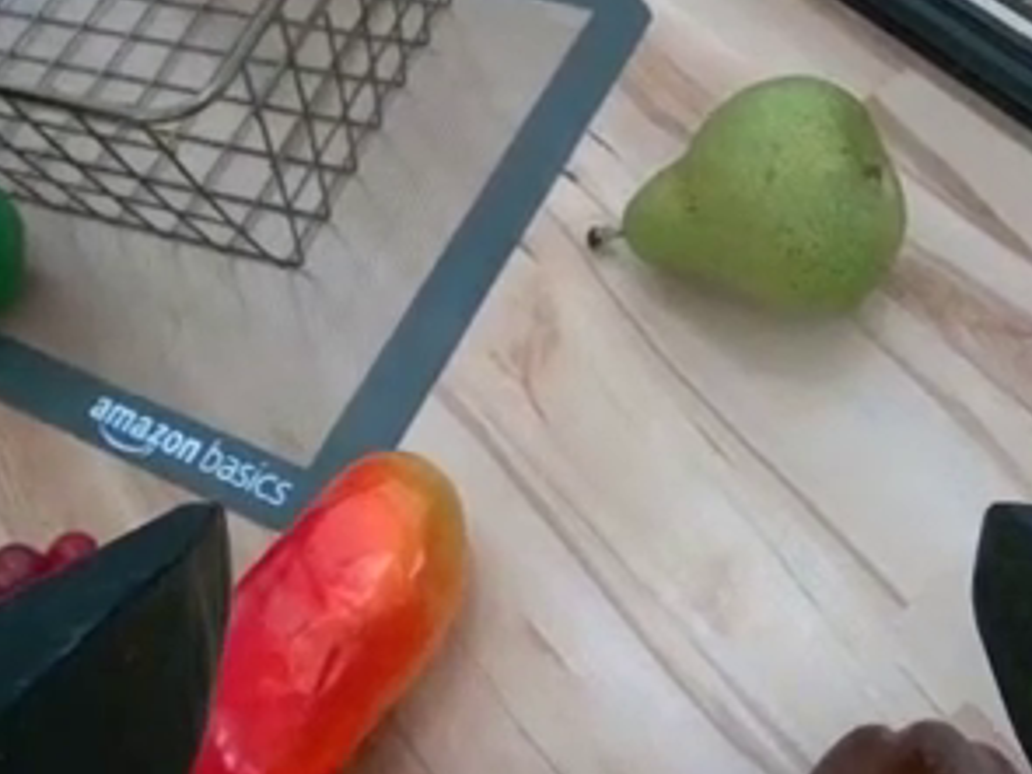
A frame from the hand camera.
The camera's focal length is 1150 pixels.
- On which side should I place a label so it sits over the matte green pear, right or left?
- Right
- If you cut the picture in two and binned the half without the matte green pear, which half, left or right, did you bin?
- Left
